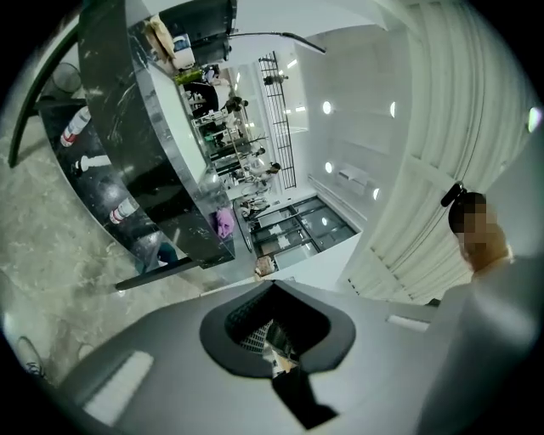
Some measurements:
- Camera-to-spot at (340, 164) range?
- Roughly 16.6ft
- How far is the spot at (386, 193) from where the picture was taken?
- Roughly 4.6ft
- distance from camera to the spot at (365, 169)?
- Roughly 13.2ft
